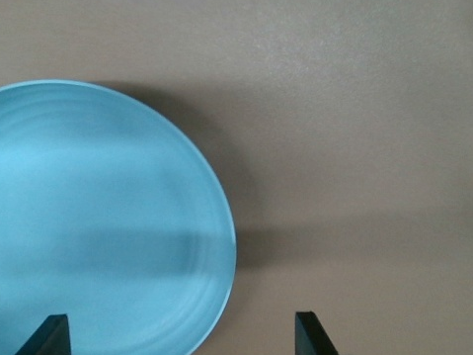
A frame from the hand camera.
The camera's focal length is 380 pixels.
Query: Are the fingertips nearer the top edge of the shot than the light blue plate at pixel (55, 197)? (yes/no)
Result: No.
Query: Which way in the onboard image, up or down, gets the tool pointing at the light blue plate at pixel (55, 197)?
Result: Up, as the camera sees it.
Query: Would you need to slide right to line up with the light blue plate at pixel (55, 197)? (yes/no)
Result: No
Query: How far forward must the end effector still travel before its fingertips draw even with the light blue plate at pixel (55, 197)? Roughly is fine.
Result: 83 millimeters forward.
